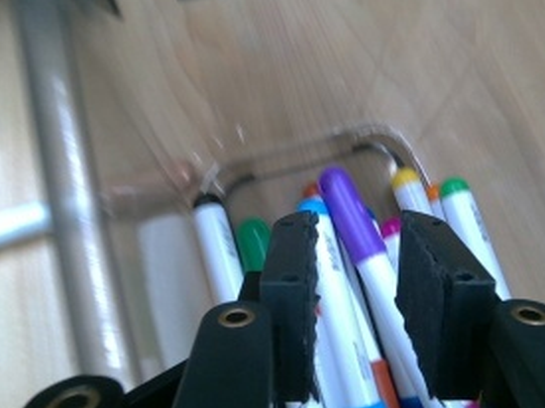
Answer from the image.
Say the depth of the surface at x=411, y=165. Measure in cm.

Around 23.6 cm.

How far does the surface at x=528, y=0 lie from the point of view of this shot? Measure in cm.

Around 28.1 cm.

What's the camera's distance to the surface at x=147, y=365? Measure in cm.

Around 20.1 cm.

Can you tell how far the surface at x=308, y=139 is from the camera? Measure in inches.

Around 9.5 in.

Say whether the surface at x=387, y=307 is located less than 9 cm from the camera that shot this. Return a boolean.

False

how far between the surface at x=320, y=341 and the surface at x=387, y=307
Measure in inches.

Around 1.3 in.

